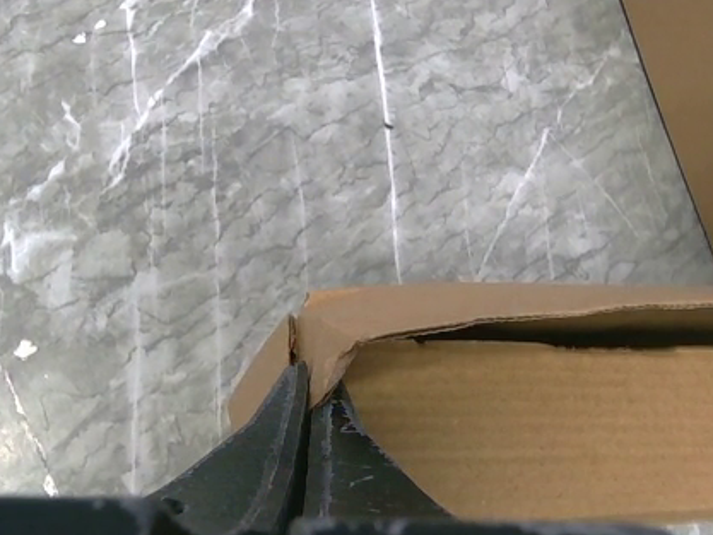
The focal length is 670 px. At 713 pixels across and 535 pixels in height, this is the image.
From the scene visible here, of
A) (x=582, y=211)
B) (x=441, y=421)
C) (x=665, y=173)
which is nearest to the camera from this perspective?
(x=441, y=421)

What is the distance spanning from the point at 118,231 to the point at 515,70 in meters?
0.20

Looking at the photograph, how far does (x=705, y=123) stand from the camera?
0.33m

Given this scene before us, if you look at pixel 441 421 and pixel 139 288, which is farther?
pixel 139 288

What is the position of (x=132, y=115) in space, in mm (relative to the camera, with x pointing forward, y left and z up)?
(257, 85, 58)

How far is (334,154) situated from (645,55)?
19.1cm

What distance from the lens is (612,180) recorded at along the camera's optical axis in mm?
331

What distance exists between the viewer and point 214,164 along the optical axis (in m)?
0.26

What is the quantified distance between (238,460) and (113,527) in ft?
0.20

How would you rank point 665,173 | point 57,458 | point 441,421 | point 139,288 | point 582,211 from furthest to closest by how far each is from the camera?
point 665,173 > point 582,211 > point 139,288 > point 57,458 > point 441,421

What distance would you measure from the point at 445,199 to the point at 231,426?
134mm

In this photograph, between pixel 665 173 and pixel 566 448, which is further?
pixel 665 173

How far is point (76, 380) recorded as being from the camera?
8.68 inches

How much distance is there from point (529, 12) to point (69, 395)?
0.28 m

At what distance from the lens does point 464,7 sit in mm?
332

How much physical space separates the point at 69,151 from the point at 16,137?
0.060 feet

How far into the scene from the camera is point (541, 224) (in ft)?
1.01

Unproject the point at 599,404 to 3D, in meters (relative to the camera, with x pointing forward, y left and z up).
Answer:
(0.170, -0.062, -0.035)

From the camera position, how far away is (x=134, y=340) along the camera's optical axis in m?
0.23

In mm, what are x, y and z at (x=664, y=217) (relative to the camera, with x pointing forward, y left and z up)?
(335, -152, 24)

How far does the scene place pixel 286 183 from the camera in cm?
27.0

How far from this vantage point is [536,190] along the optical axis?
31.2cm

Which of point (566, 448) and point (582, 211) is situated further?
point (582, 211)
